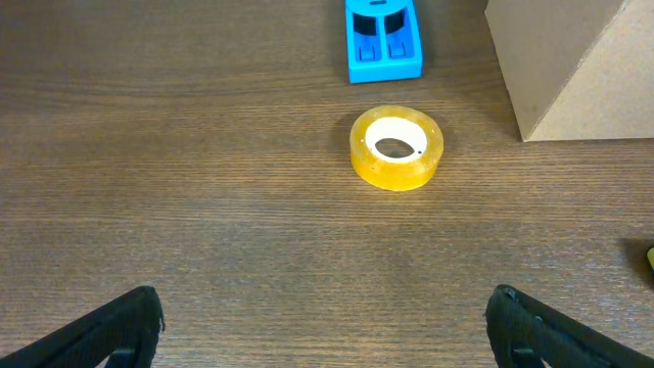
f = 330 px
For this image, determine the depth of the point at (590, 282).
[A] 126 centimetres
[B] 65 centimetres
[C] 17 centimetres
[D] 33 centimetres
[C]
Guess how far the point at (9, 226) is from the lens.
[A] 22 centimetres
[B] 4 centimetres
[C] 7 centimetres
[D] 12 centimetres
[A]
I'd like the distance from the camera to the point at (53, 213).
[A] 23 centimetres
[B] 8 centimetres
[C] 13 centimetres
[A]
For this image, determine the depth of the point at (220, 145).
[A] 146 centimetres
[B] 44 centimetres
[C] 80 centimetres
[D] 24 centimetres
[D]
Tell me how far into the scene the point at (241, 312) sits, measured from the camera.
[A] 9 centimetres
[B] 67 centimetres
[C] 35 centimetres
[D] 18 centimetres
[D]
